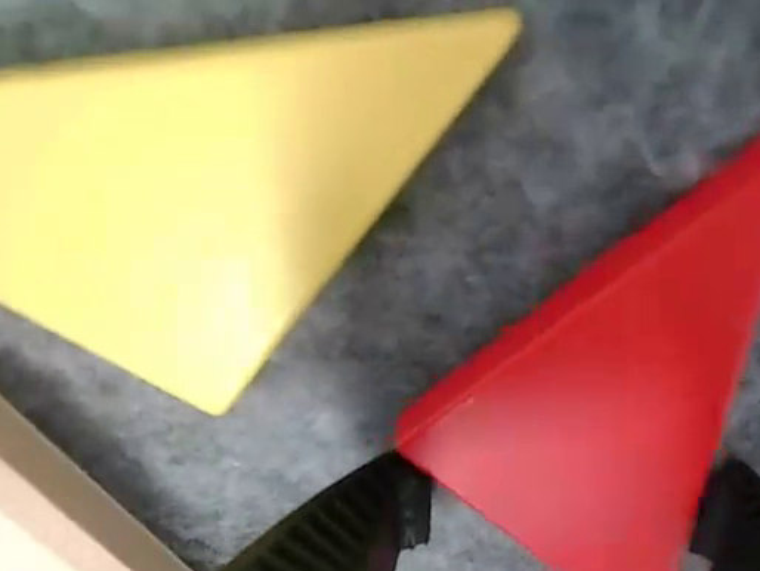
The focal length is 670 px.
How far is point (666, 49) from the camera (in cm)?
7.9
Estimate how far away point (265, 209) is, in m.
0.084
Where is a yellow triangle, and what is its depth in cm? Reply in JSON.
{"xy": [181, 193], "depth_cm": 8.3}
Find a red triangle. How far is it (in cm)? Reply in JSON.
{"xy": [577, 428], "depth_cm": 10.1}
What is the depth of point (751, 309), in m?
0.089
